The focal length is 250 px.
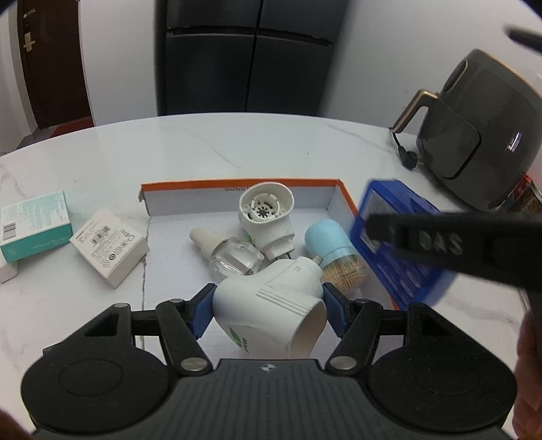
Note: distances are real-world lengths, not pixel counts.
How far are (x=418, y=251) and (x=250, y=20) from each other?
1.180 metres

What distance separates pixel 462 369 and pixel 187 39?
47.91 inches

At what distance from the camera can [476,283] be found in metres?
0.291

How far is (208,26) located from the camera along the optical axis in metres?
0.794

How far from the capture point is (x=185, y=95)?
3.364 ft

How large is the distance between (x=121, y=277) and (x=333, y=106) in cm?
133.0

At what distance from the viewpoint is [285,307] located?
0.351ft

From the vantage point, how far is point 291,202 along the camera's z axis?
239 millimetres

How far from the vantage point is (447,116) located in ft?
1.144

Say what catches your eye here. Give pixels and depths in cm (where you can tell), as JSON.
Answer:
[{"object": "white plug-in diffuser", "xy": [271, 306], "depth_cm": 10.9}, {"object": "white box", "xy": [108, 247], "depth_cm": 21.0}, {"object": "orange-rimmed tray", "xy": [237, 184], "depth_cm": 26.5}, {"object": "marble table", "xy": [237, 149], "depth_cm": 37.8}, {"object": "teal box", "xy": [36, 230]}, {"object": "light-blue toothpick holder", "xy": [330, 245], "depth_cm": 23.2}]

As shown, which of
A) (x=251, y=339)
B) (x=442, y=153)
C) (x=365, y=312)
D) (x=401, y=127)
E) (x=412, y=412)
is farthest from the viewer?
(x=401, y=127)

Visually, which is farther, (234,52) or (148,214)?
(234,52)

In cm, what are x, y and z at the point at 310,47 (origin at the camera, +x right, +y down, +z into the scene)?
(19.0, -88.6, 96.7)

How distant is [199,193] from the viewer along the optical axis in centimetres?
26.2

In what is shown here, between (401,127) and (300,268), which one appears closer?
(300,268)

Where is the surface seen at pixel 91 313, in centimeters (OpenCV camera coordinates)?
(-17.3, 7.9, 19.0)

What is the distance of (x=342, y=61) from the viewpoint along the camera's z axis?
3.388 ft

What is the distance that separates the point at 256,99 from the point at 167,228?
1108mm
